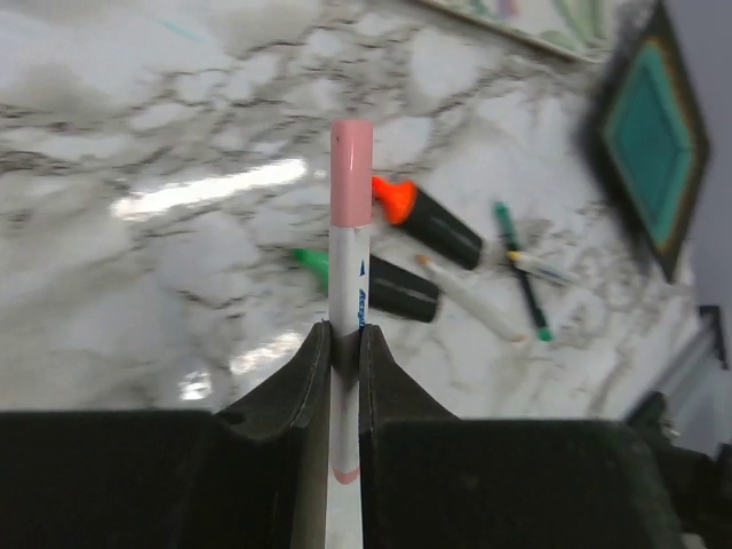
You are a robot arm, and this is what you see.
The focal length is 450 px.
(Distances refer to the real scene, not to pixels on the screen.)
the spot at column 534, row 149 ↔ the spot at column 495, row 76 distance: 64 mm
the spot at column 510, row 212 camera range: 324 mm
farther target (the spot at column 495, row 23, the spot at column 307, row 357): The spot at column 495, row 23
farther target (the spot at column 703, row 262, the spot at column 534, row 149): The spot at column 703, row 262
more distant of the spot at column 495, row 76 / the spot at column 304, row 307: The spot at column 495, row 76
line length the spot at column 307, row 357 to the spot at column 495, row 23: 275 mm
